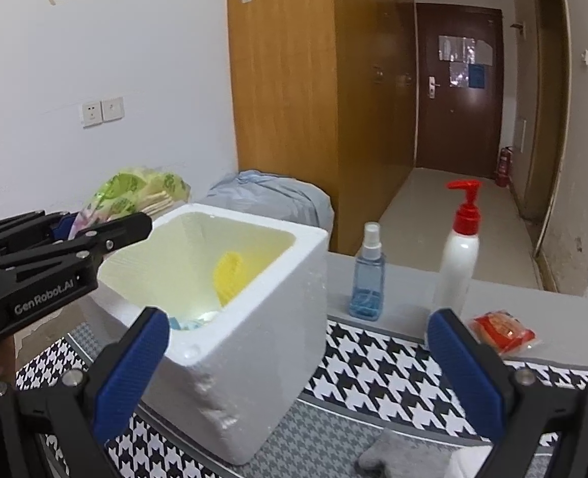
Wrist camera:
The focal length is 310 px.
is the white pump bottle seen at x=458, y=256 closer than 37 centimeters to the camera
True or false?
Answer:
True
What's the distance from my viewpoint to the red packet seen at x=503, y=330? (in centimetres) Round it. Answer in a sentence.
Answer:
Relative to the camera, the red packet seen at x=503, y=330 sits at a depth of 31 centimeters.
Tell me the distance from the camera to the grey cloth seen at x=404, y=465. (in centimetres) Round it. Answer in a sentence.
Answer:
Relative to the camera, the grey cloth seen at x=404, y=465 sits at a depth of 18 centimeters.
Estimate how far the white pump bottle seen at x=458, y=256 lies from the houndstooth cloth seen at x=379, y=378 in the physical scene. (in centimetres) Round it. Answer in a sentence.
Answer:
The direct distance between the houndstooth cloth seen at x=379, y=378 and the white pump bottle seen at x=458, y=256 works out to 15 centimeters.
